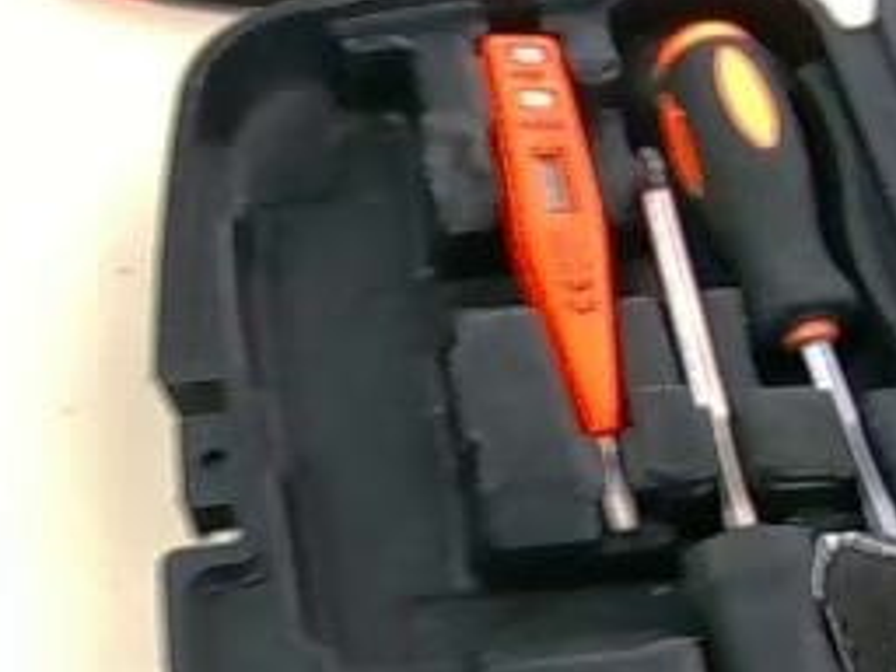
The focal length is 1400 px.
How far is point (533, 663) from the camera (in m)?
0.221
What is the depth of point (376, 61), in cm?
30.5
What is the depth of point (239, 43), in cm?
29.9
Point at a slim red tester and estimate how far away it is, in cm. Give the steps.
Position in the image: (544, 190)
Edge pixels: (521, 289), (611, 275)
Span in the image = sqrt((611 - 521)^2 + (289 - 275)^2) = 91 px
True span ≈ 1.7 cm
Distance from the camera = focal length * true span / span in the image = 1400 * 1.7 / 91 = 26.2 cm
